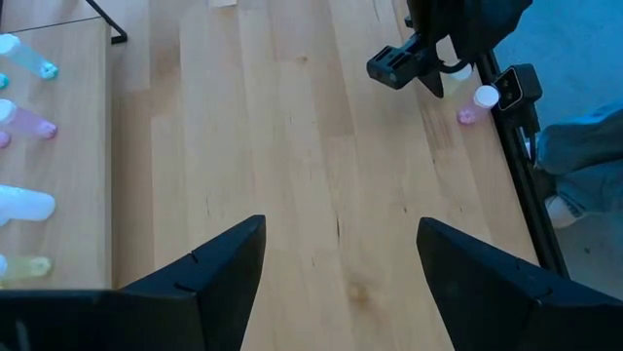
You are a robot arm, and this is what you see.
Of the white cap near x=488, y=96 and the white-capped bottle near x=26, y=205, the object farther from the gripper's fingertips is the white-capped bottle.
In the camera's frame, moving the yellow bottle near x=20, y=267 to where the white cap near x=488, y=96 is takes 52.8 cm right, 19.5 cm up and 2.8 cm forward.
